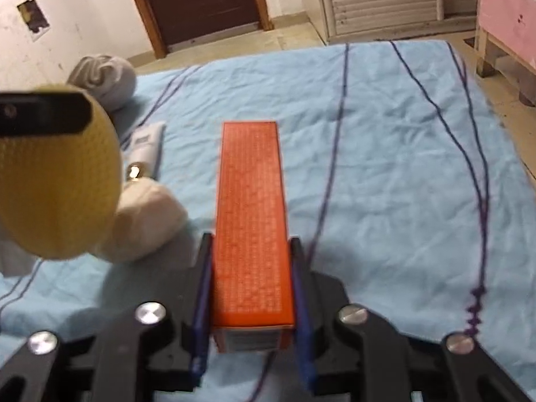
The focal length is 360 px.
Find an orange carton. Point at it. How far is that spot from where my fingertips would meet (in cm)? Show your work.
Where the fingertips would meet: pixel (252, 262), depth ≈ 12.9 cm
Orange carton: pixel (253, 222), depth ≈ 11.6 cm
Forward = object depth − fingertip depth = 11.6 − 12.9 = -1.3 cm
Right of the fingertips ≈ 0.0 cm
Down from the fingertips ≈ -1.8 cm
Distance = √(forward² + right² + down²) = √((-1.3)² + 0.0² + (-1.8)²) = 2.2 cm
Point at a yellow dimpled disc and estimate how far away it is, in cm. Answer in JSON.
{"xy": [57, 196], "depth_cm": 13.5}
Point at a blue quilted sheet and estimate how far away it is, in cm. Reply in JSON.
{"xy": [388, 170], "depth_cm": 18.7}
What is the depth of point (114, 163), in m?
0.16
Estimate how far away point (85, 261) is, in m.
0.19
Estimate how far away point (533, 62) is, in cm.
101.4
